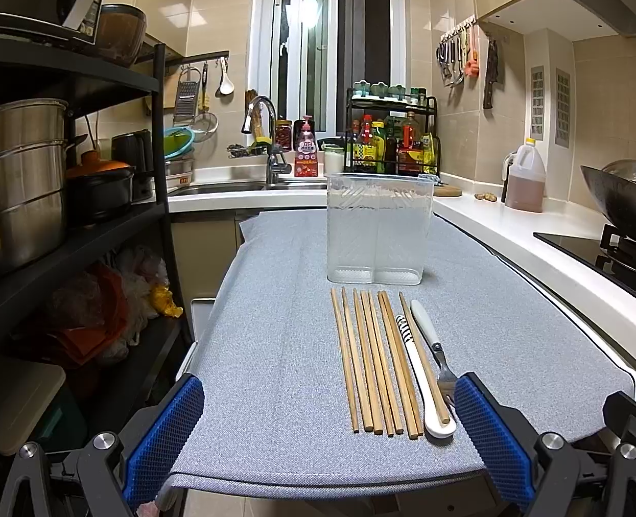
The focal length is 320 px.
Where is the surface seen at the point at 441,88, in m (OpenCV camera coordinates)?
(0.539, -0.778, 1.190)

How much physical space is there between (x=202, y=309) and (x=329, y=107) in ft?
3.610

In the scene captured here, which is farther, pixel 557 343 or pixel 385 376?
pixel 557 343

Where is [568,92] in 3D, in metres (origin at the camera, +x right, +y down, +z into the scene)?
(0.888, -0.637, 0.745)

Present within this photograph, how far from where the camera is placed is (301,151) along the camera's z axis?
134.2 cm

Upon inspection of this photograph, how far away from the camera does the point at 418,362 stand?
0.271m

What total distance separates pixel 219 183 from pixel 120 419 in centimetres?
106.0

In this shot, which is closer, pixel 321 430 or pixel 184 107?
pixel 321 430

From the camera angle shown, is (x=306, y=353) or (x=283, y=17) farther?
(x=283, y=17)

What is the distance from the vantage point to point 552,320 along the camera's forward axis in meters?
0.338

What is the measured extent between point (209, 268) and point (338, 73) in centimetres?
112.6

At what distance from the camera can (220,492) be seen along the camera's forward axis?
154mm

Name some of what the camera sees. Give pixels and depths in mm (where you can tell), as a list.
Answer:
- sink (217, 189)
- dark window (325, 46)
- holder (378, 230): 433 mm
- steel pots (10, 179)
- glossy white ceramic-looking spoon (433, 421): 199 mm

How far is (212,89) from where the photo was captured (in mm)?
1271

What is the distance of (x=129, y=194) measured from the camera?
73.1 cm

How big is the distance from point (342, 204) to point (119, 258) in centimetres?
80.1

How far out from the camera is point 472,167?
1.019 meters

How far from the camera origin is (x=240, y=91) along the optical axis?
129.1 cm
